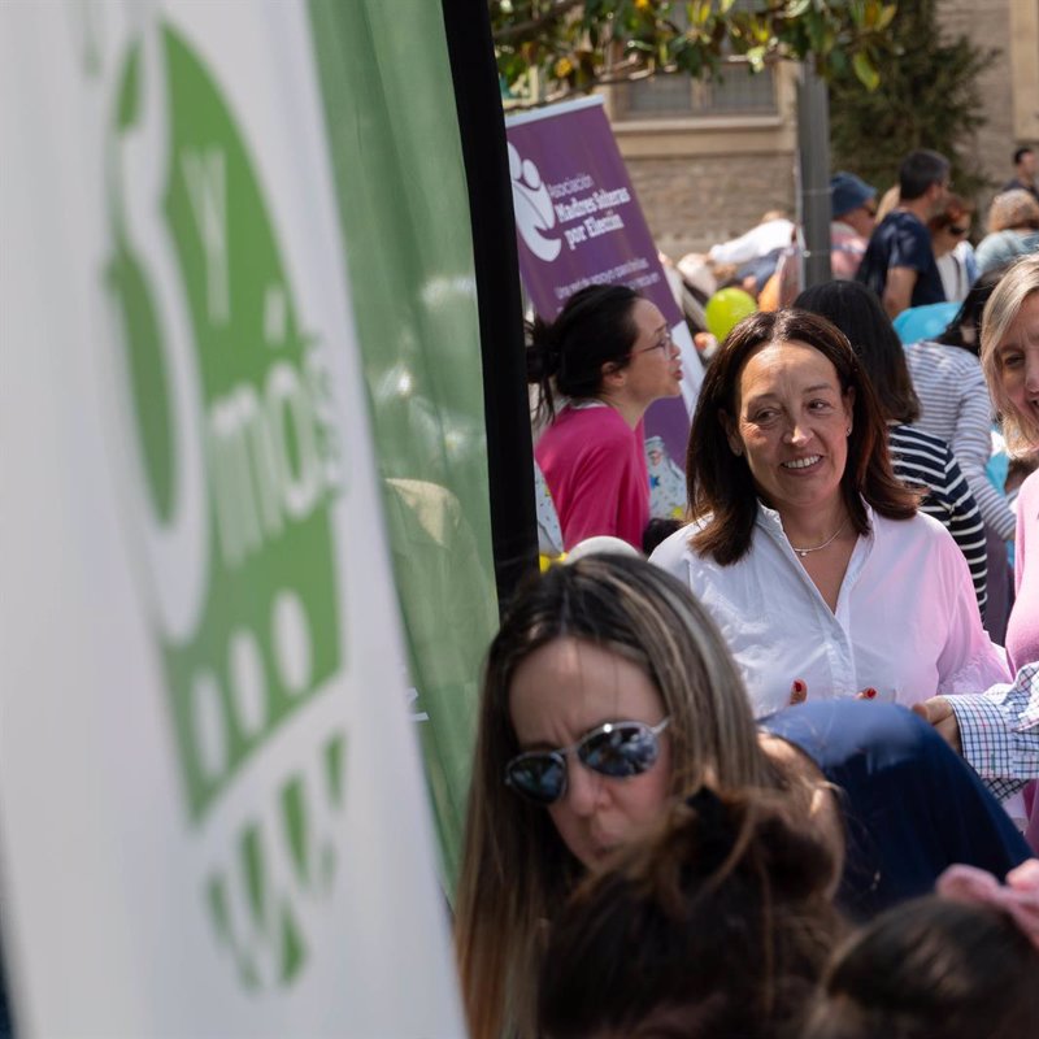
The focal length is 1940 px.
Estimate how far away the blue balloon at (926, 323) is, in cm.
758.2
